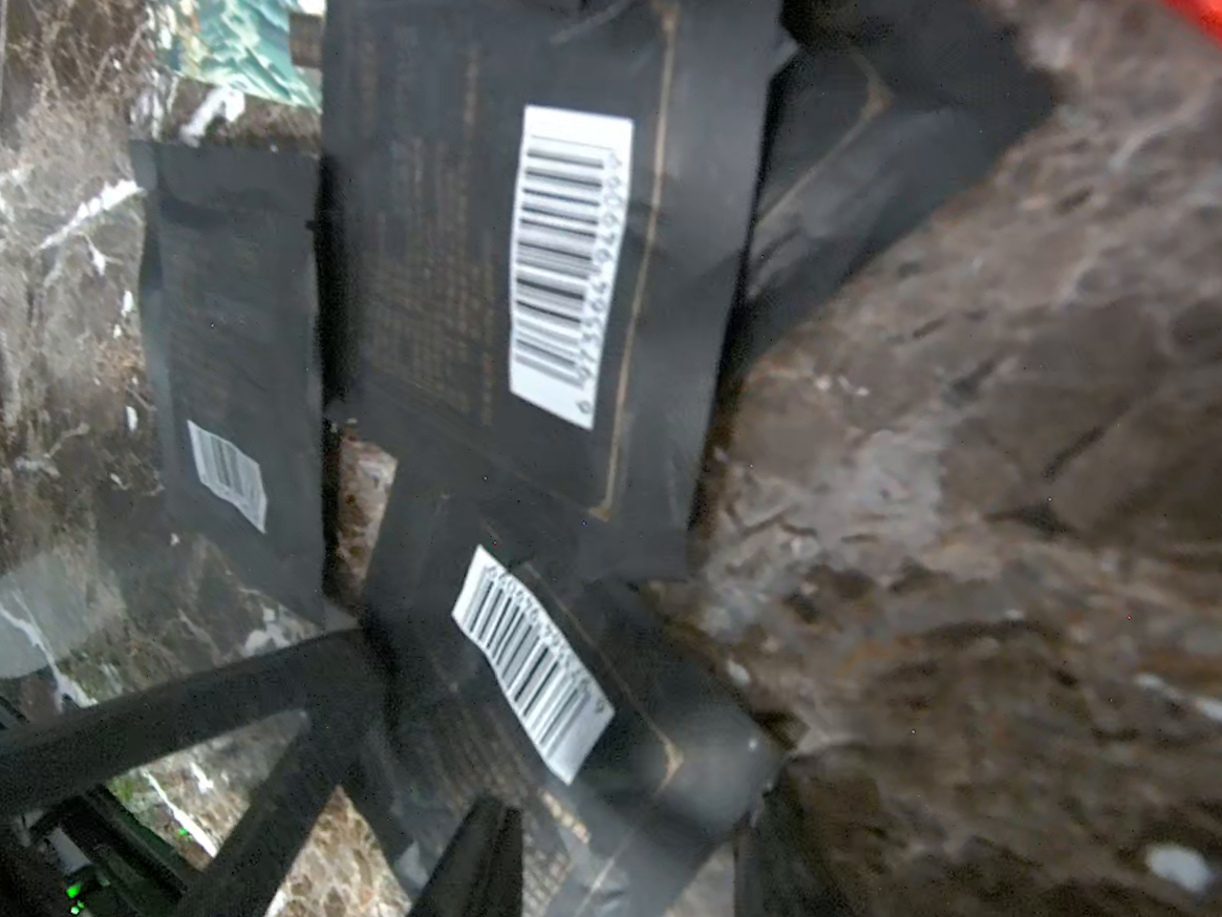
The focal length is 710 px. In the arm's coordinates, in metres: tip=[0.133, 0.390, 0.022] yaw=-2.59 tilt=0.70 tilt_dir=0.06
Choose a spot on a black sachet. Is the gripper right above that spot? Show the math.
Black sachet: pixel (539, 677)
Spot straight below the gripper: (666, 778)
Gap right in the image ≈ -0.025 m
Gap up in the image ≈ 0.007 m
Image right, in the arm's axes = (cos(yaw), sin(yaw)) = (cos(-2.59), sin(-2.59)) = (-0.852, -0.524)
Image up, in the arm's axes = (-sin(yaw), cos(yaw)) = (0.524, -0.852)
Move = gap right * image right + gap up * image up = -0.025 * (-0.852, -0.524) + 0.007 * (0.524, -0.852) = (0.025, 0.007) m
Target = tip + move = (0.133, 0.390) + (0.025, 0.007) = (0.158, 0.397) m
Length of the move = sqrt(0.025^2 + 0.007^2) = 0.026 m
Lined up (within 0.02 m)? 0.026 >= 0.02, so no
